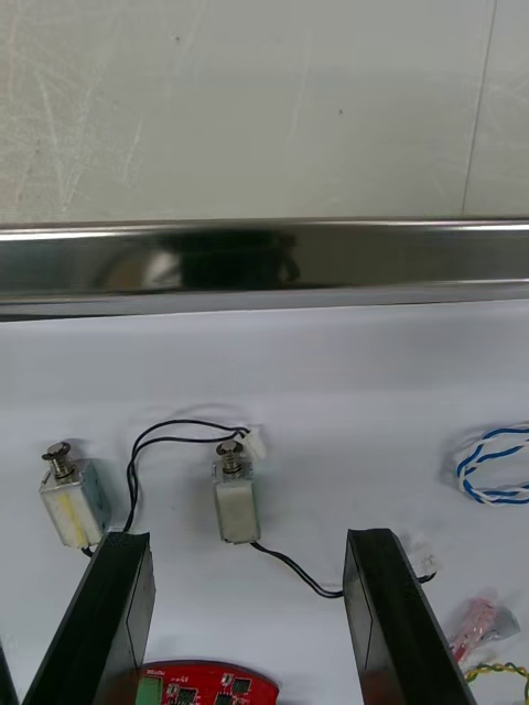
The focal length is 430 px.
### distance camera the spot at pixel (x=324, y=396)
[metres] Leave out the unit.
0.116

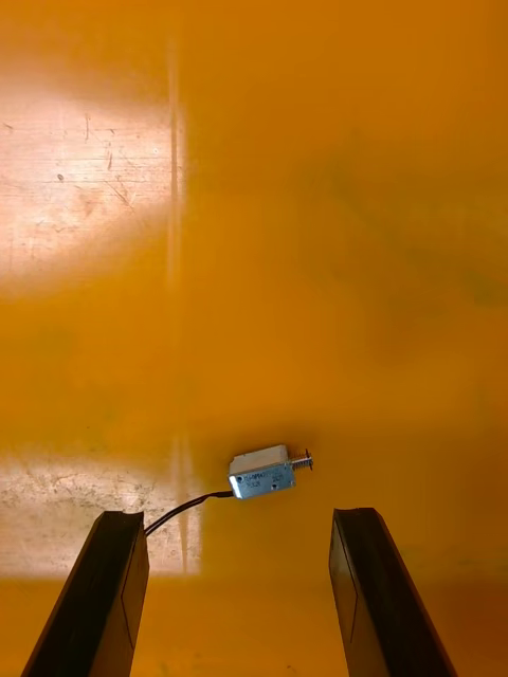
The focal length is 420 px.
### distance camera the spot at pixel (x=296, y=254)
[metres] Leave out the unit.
0.127

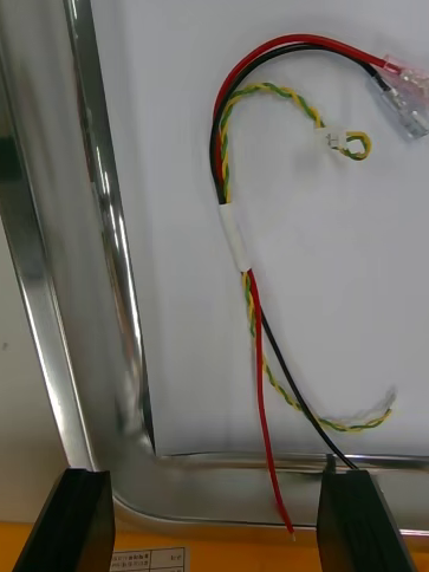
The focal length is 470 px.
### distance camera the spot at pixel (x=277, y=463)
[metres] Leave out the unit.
0.191

